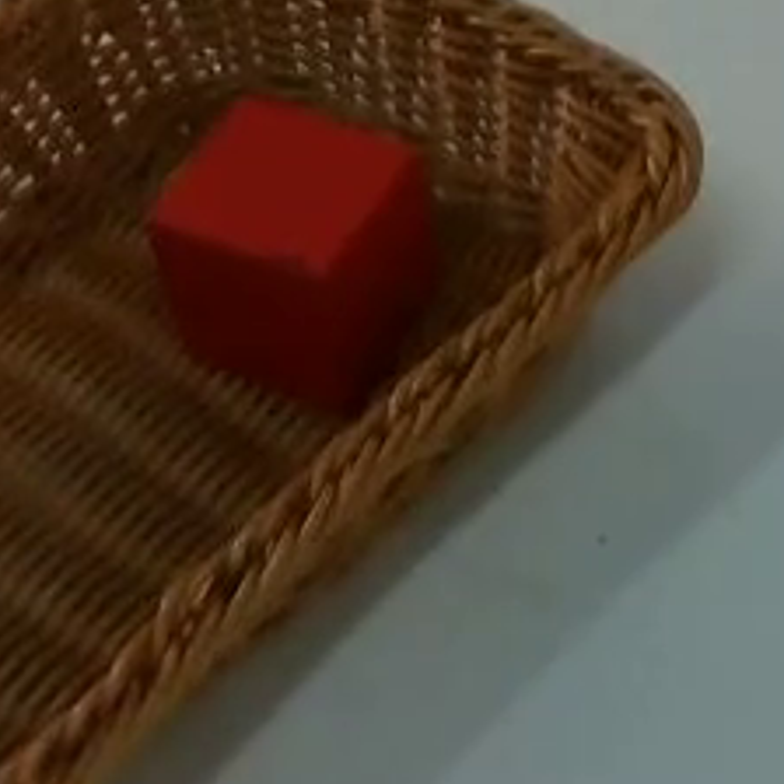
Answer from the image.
Q1. Would you say the cube is wider than 1 in?
A1. yes

